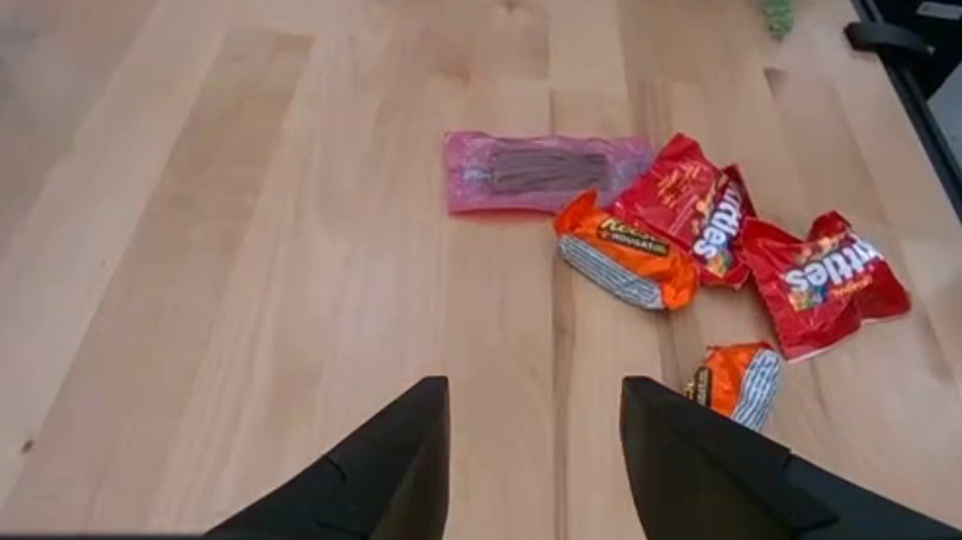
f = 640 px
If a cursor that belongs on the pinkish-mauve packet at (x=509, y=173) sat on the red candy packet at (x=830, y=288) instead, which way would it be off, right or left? Right
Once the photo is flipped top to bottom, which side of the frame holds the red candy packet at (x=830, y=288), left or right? Right
